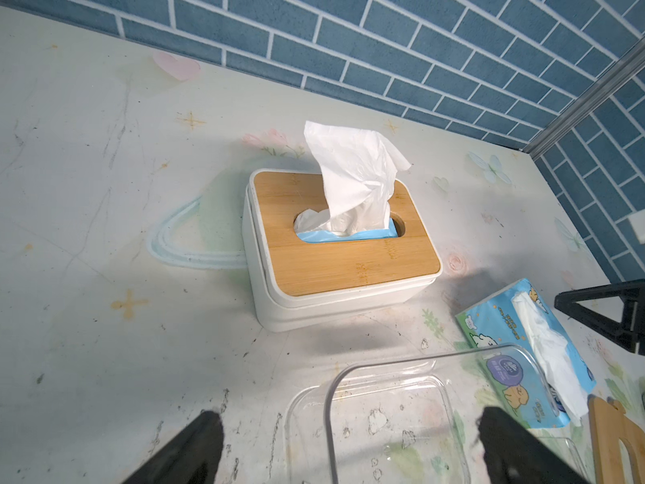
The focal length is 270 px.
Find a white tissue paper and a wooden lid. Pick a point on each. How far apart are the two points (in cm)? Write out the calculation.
White tissue paper: at (358, 158), depth ≈ 19.8 cm
Wooden lid: at (331, 266), depth ≈ 22.3 cm
Gap in the image plane ≈ 7.7 cm
Depth gap = 22.3 − 19.8 = 2.5 cm
Straight-line distance = √(gap in the image plane² + depth gap²) = √(7.7² + 2.5²) = 8.1 cm
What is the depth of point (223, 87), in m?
0.366
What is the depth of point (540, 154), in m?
0.734
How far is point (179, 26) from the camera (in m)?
0.365
